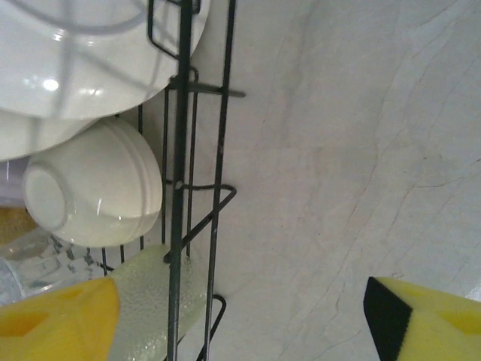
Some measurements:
[request] Would the centre of the photo get closer to the bowl at x=95, y=191 if the bowl at x=95, y=191 were nudged slightly leftward?
[reply] no
[request] Would turning the camera right reduce the error in centring the bowl at x=95, y=191?
[reply] no
